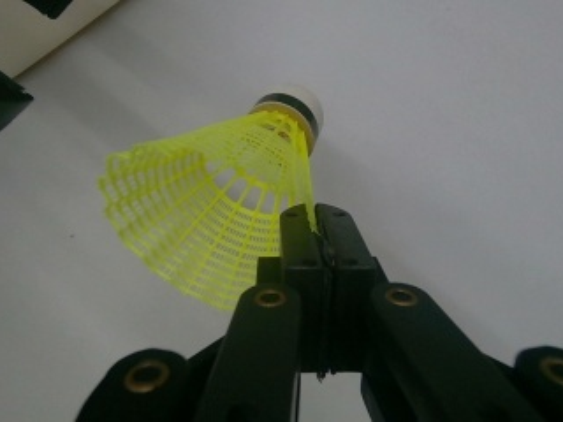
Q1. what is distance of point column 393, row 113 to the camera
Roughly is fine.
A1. 22 cm

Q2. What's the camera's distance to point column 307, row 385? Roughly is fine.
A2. 17 cm

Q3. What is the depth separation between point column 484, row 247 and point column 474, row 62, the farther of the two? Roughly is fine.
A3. 4 cm

